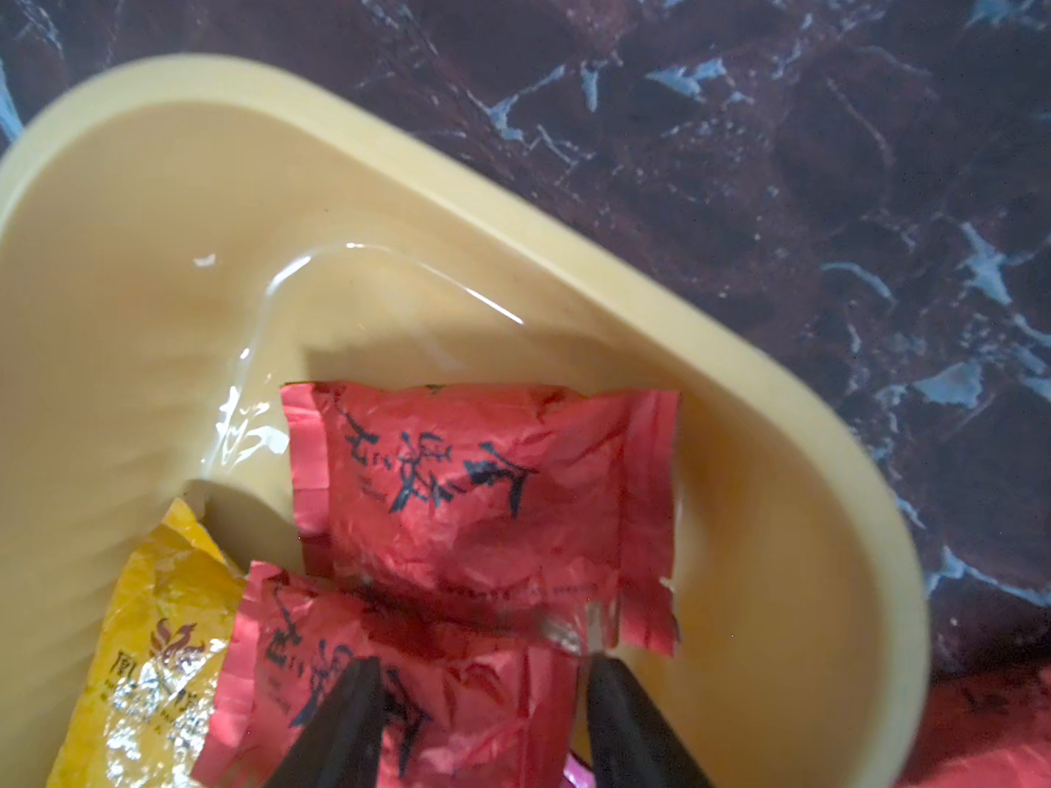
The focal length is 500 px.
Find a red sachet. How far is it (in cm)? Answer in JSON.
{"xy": [482, 501], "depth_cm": 10.6}
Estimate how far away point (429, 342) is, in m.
0.136
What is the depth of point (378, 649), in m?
0.103
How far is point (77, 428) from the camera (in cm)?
11.2
